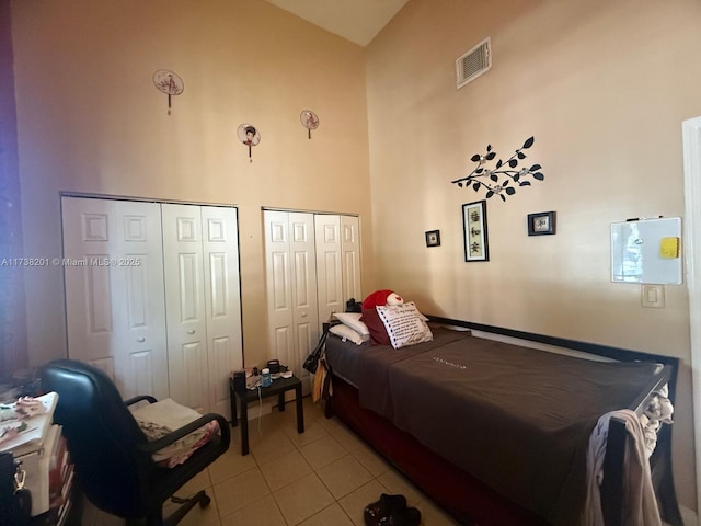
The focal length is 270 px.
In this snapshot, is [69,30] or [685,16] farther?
[69,30]

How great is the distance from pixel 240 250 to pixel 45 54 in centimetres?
178

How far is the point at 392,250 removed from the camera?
312 cm

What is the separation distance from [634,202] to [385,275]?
85.0 inches

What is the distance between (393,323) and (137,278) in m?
2.01

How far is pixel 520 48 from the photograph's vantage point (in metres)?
1.91

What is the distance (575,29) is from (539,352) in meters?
2.04

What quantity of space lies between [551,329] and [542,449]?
1.06 m

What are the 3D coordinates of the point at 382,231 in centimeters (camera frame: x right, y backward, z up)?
(39, -325, 37)

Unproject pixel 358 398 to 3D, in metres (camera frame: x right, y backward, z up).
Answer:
(0.06, -2.12, -1.06)

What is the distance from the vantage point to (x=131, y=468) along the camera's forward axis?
1.11 m

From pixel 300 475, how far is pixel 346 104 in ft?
11.8

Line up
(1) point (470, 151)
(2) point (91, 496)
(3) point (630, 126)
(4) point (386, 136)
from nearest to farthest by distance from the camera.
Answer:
(2) point (91, 496) < (3) point (630, 126) < (1) point (470, 151) < (4) point (386, 136)

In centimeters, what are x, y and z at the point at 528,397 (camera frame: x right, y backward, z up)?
(82, -126, -62)

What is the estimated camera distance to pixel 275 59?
273 cm

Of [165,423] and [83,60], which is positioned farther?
[83,60]

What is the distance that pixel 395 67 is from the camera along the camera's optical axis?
2.96 metres

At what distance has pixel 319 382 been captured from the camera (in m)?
2.53

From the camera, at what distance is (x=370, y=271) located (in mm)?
3393

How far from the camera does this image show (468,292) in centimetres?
236

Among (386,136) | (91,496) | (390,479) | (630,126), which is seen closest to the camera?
(91,496)

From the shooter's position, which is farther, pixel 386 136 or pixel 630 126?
pixel 386 136

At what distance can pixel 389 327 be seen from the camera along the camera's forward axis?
2.15 m
